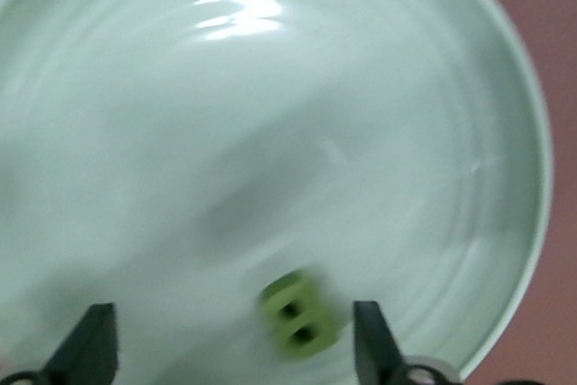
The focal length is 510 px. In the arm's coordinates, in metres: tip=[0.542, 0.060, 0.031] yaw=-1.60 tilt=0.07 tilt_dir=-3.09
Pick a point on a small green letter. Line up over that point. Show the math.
Small green letter: pixel (291, 313)
Going straight down, the gripper lands at: (237, 278)
Error right in the image ≈ 0.020 m
Error up in the image ≈ -0.012 m
Image right, in the arm's axes = (cos(yaw), sin(yaw)) = (cos(-1.60), sin(-1.60)) = (-0.029, -1.000)
Image up, in the arm's axes = (-sin(yaw), cos(yaw)) = (1.000, -0.029)
Move = error right × image right + error up × image up = 0.020 × (-0.029, -1.000) + (-0.012) × (1.000, -0.029) = (-0.013, -0.020) m
New position = tip + move = (0.542, 0.060) + (-0.013, -0.020) = (0.529, 0.040) m
Distance to move = √((-0.013)² + (-0.020)²) = 0.024 m
Lined up before the move (within 0.02 m)? 0.024 ≥ 0.02, so no
